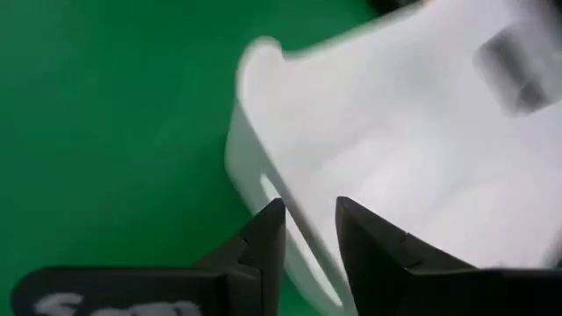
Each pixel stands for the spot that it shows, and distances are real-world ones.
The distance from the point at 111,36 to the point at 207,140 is 71 millimeters.
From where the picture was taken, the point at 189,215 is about 139 millimeters away.
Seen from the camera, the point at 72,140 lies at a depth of 124 millimeters.
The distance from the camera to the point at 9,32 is 124 millimeters.
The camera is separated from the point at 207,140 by 152 millimeters.
